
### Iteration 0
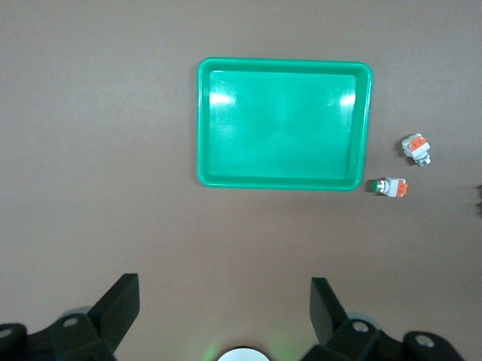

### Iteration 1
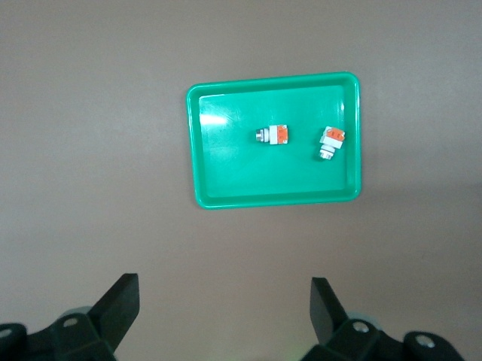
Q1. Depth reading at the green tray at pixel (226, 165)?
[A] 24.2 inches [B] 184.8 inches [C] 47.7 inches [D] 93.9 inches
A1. [A]

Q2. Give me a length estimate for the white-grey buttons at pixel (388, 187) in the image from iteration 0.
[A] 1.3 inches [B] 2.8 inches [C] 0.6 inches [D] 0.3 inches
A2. [B]

